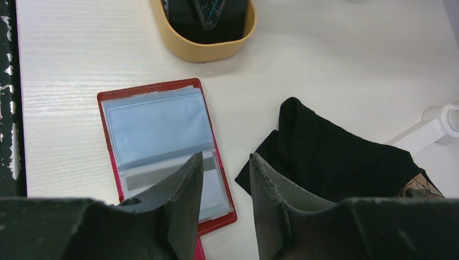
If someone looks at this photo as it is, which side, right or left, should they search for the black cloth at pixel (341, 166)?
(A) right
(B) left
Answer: A
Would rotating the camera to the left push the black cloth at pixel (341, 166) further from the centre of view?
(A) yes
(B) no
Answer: A
